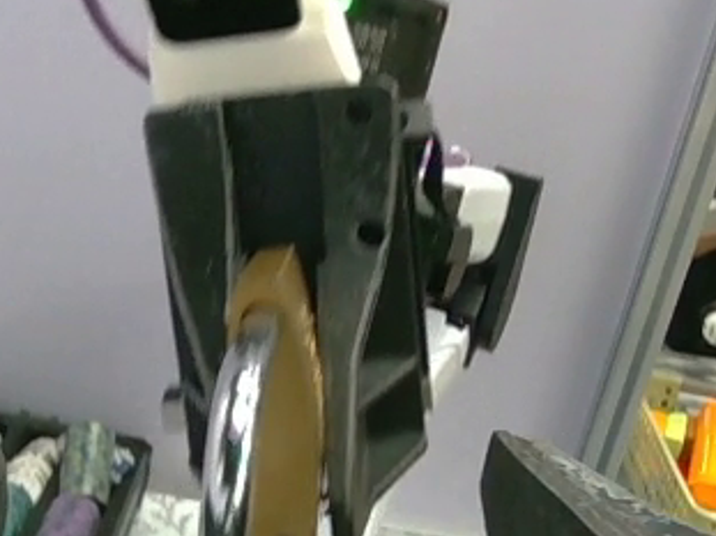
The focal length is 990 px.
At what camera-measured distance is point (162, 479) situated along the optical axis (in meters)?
0.875

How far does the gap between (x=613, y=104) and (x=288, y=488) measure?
0.646 m

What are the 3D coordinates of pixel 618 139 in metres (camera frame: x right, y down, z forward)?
(0.199, -0.098, 0.797)

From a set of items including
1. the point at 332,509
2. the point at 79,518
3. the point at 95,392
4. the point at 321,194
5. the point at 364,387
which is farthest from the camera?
the point at 95,392

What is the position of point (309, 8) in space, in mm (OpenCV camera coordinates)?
(-14, -71, 279)

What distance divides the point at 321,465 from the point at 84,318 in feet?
2.204

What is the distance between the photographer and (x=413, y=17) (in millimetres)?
344

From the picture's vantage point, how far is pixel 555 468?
0.125 m

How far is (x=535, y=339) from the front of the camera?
846 mm

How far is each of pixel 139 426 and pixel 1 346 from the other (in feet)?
0.464

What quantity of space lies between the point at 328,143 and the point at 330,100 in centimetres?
1.1

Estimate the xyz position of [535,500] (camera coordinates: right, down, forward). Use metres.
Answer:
(0.022, 0.029, 0.123)

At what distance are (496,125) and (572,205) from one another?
9.0 cm

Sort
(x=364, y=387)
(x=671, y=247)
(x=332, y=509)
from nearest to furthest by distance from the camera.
(x=332, y=509) → (x=364, y=387) → (x=671, y=247)

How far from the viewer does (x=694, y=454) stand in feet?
3.378

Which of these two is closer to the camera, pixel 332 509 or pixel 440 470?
pixel 332 509

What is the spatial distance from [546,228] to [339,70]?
556mm

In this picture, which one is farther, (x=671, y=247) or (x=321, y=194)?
(x=671, y=247)

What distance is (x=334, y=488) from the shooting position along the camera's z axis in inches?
8.25

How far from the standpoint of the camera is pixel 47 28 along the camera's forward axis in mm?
766

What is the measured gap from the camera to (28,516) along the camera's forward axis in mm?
711

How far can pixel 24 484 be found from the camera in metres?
0.739

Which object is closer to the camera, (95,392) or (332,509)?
(332,509)
